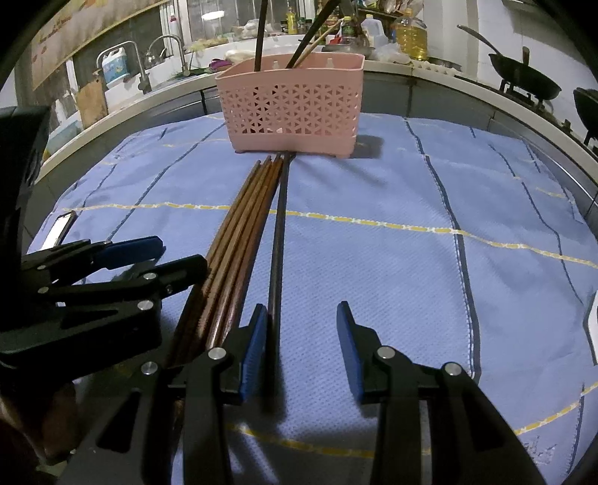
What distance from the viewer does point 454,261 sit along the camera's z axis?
0.142 metres

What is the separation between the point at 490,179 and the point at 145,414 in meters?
0.360

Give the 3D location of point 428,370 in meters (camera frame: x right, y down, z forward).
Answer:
(0.048, 0.043, 0.069)

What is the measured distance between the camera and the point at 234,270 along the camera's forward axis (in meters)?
0.149

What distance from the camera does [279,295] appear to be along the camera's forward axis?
0.458 feet

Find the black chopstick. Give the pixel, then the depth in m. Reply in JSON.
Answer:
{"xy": [279, 231], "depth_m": 0.171}

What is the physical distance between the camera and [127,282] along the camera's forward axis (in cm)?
8.5

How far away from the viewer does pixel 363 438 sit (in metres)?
0.086

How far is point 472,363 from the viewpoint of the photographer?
3.79 inches

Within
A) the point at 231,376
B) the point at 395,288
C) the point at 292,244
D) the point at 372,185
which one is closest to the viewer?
the point at 231,376

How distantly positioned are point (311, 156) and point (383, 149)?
0.093 meters

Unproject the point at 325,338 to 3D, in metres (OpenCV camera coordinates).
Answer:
(0.014, 0.046, 0.122)

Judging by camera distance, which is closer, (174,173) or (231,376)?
(231,376)

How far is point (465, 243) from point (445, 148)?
204 millimetres

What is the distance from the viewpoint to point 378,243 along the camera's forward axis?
0.159m

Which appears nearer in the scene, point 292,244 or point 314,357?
point 314,357

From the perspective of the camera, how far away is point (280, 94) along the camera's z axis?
193 millimetres

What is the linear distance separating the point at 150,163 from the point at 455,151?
0.460 m
